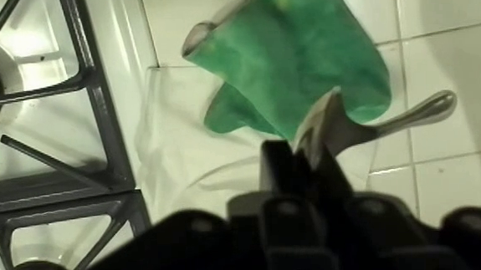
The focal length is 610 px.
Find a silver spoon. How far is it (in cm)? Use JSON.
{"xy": [331, 132], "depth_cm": 16.5}
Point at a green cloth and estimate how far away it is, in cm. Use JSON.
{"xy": [290, 48], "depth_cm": 47.8}
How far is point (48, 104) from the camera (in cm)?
52.6
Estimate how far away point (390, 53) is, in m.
0.493
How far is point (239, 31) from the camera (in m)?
0.464
